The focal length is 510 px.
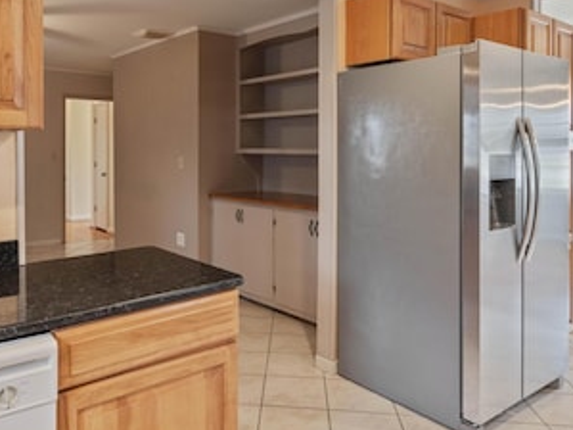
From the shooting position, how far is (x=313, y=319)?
3951 millimetres

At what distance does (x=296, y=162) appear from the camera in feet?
15.5

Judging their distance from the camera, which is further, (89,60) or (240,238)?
(89,60)

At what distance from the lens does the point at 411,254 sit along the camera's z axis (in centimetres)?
265

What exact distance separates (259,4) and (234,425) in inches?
123

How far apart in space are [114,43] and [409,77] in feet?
12.0

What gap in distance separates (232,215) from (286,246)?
68 centimetres

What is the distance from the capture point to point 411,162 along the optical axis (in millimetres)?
2588

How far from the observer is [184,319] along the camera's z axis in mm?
1603

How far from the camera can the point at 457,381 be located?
2.55 meters

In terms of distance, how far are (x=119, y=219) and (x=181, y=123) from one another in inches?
67.9

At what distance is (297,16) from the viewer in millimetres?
4216

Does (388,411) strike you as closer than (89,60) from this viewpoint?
Yes

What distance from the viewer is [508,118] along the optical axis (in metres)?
2.50

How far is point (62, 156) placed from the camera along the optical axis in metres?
6.38

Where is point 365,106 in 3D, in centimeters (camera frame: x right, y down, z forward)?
(41, -60, 278)

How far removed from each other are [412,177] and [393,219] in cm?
25

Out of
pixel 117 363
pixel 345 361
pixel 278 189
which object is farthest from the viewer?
pixel 278 189

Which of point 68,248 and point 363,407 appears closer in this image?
point 363,407

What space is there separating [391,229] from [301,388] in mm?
1030

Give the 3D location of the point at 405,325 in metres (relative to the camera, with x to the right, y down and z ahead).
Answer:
(0.58, 0.53, 2.73)

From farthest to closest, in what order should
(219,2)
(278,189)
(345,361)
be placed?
(278,189) → (219,2) → (345,361)

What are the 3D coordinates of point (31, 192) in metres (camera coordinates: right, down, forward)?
(-3.26, -0.29, 6.17)
